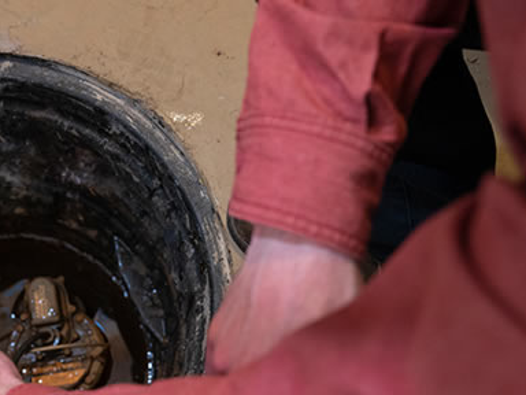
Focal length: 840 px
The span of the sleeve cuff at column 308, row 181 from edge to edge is 0.105 m.
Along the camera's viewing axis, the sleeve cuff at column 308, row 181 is 0.594 m out.
